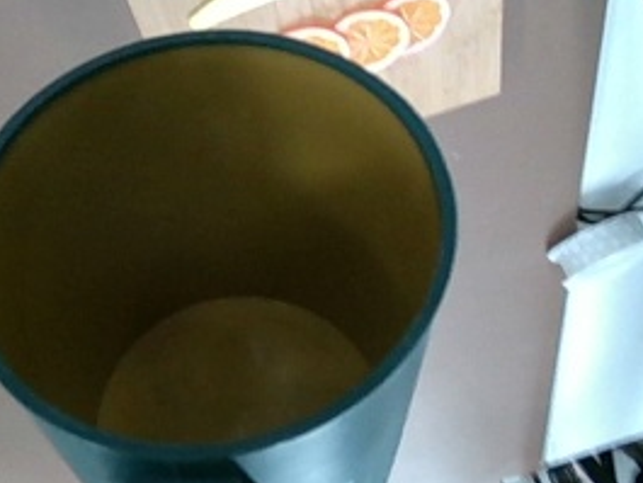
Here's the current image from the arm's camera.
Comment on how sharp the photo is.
The photo is somewhat soft and grainy, without much fine detail.

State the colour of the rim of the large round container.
The rim is dark green or teal.

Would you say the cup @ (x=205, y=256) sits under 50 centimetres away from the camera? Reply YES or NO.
YES

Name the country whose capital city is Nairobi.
Kenya

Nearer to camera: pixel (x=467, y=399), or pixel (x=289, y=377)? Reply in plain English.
I'd say pixel (x=289, y=377).

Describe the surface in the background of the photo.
It is a plain, smooth, greyish-brown surface.

